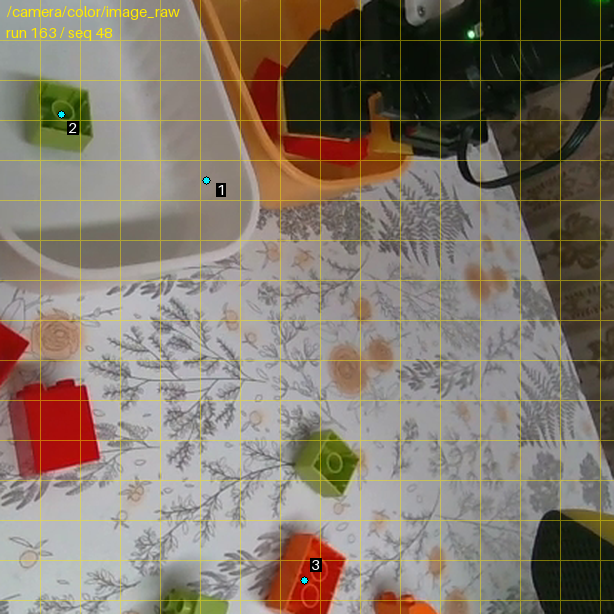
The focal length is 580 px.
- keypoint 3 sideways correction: 3.6cm to the right
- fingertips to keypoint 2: 30.9cm
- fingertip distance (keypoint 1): 30.1cm
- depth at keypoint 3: 34.7cm
